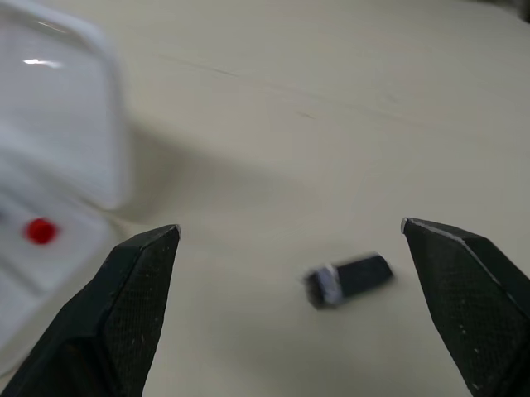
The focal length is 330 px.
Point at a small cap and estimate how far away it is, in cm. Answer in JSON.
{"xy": [41, 231], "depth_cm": 17.2}
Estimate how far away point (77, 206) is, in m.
0.182
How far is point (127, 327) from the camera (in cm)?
6.4
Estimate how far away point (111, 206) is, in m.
0.179
